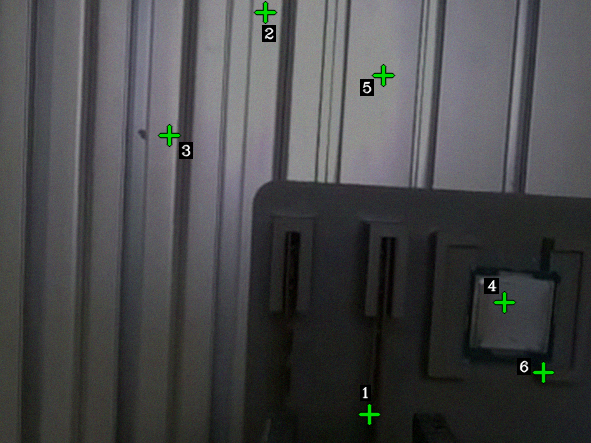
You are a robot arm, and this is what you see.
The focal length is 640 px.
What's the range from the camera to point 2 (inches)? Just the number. 10.4
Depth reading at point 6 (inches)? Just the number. 10.0
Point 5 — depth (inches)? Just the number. 10.5
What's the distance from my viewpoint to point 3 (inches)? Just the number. 10.5
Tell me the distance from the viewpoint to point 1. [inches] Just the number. 10.2
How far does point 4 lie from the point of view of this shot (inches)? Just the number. 9.8
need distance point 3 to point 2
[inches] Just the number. 2.5
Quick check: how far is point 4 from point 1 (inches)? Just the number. 2.8
